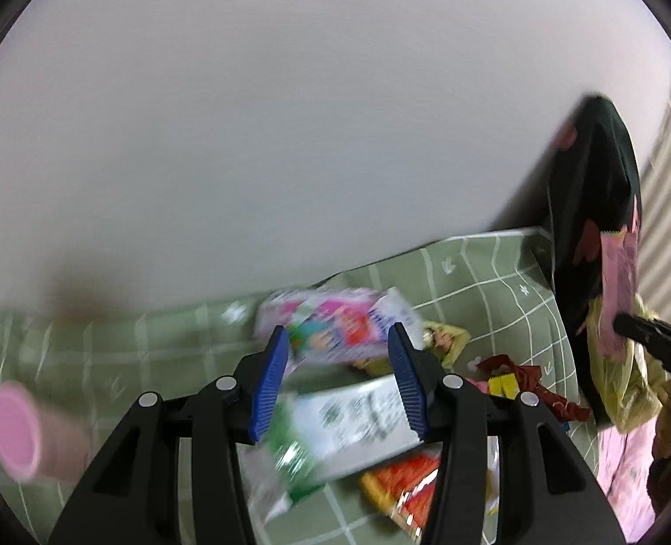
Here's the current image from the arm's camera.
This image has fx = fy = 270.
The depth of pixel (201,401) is six centimetres.
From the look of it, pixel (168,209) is twelve centimetres from the camera.
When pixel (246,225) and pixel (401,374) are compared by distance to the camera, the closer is pixel (401,374).
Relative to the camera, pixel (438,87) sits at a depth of twelve centimetres.
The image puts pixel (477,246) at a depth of twenty-four centimetres.
